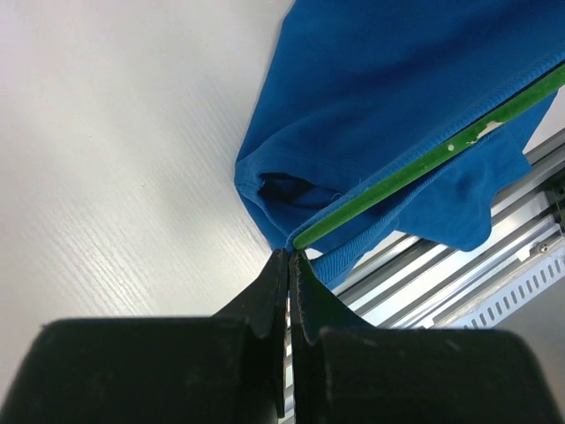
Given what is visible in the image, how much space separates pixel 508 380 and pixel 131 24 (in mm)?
297

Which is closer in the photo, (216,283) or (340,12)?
(340,12)

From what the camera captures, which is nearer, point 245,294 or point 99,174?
point 245,294

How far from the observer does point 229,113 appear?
27.6 cm

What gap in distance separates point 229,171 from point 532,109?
29.9 cm

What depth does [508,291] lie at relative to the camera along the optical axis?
0.38 metres

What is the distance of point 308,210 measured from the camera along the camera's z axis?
0.28 meters

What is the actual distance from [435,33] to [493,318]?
1.007 ft

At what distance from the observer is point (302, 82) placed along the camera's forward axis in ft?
0.91

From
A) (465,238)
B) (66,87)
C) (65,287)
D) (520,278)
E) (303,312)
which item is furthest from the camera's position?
(520,278)

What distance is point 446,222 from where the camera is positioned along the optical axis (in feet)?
1.06

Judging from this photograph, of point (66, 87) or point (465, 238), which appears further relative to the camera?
point (465, 238)

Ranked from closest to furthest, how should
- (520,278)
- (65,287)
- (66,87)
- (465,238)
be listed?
(66,87) < (65,287) < (465,238) < (520,278)

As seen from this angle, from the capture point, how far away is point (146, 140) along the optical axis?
0.874 ft

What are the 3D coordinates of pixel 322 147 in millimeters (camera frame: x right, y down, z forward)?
(28, -51, 272)

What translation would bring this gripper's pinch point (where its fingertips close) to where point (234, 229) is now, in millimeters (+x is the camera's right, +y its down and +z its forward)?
(-46, -5, 148)

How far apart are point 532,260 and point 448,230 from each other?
0.14 meters

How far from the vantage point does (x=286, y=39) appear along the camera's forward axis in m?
0.27

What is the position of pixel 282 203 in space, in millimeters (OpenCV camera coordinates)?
(-3, -7, 278)

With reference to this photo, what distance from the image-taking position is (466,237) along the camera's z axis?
0.33m

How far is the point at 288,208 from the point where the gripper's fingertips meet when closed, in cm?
13.1

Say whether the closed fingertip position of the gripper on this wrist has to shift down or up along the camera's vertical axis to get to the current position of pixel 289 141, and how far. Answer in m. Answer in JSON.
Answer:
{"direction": "up", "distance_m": 0.074}

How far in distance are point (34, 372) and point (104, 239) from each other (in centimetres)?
27.3

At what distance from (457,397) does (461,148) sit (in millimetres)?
115

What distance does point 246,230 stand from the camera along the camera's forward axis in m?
0.30

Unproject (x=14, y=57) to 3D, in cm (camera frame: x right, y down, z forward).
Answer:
(-18.9, -10.7, 23.6)

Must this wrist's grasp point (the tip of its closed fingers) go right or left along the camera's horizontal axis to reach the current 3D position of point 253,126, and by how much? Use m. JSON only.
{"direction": "left", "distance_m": 0.028}
